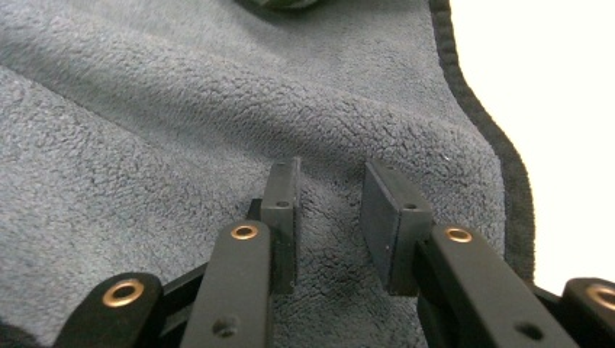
What is the true 3D distance from the point at (35,255) to the point at (273,141) (millimetres)? Tell me briefly. -> My estimate is 79 millimeters.
depth check: the point at (99,226) beyond the point at (446,73)? -> no
The point at (467,184) is how far from the camera (millimetres)? Tell me briefly. -> Looks like 103 millimeters.
Work out how far the point at (466,199) is from the camera's viewpoint. (in millimetres) Tell me briefly. -> The depth is 104 millimeters.
Depth-wise, the point at (35,255) or the point at (211,21): which comes first? Tell me briefly. -> The nearer one is the point at (35,255).
is the camera less than 58 millimeters away from the point at (273,141) -> no
